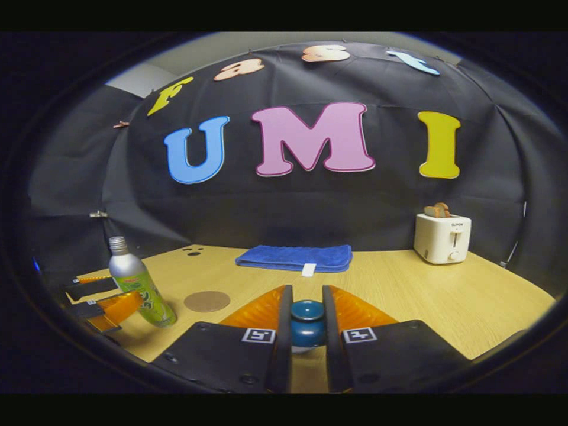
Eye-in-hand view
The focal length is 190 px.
The distance from the camera to the point at (414, 116) is 42 cm.
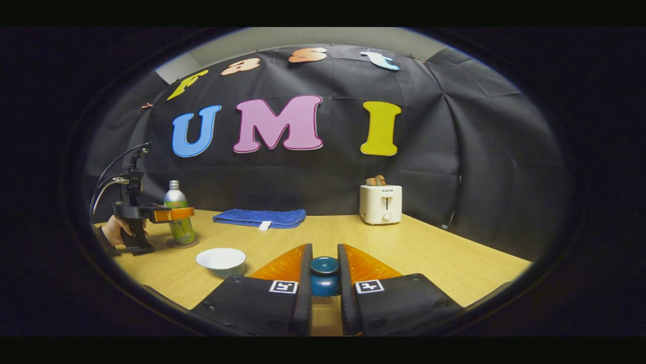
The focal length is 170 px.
The distance from the camera to the point at (439, 263) is 21 cm.
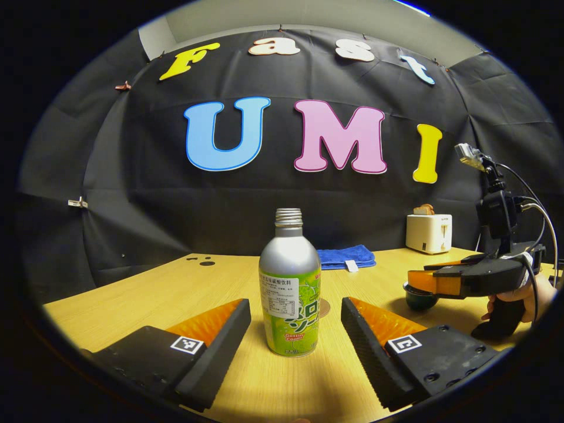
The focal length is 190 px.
The distance from the camera to the point at (194, 194) is 59 cm.
